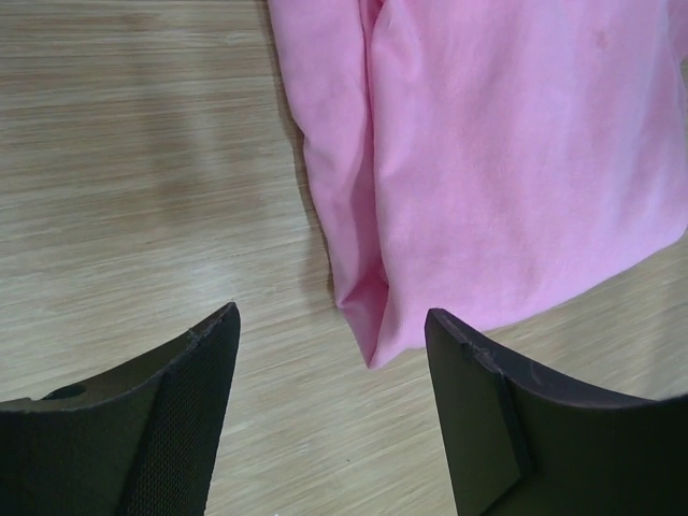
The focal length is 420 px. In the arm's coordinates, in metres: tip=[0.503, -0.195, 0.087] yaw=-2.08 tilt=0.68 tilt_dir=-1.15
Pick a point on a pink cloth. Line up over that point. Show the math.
Pink cloth: at (496, 153)
Going straight down, the gripper lands at: (275, 254)
Offset right in the image ≈ 0.090 m
Offset up in the image ≈ 0.049 m
Image right, in the arm's axes = (cos(yaw), sin(yaw)) = (cos(-2.08), sin(-2.08)) = (-0.487, -0.873)
Image up, in the arm's axes = (-sin(yaw), cos(yaw)) = (0.873, -0.487)
Move = offset right × image right + offset up × image up = 0.090 × (-0.487, -0.873) + 0.049 × (0.873, -0.487) = (-0.001, -0.102) m
New position = tip + move = (0.503, -0.195) + (-0.001, -0.102) = (0.502, -0.297) m
Distance to move = √((-0.001)² + (-0.102)²) = 0.102 m
Lined up to begin with (within 0.02 m)? 0.102 ≥ 0.02, so no
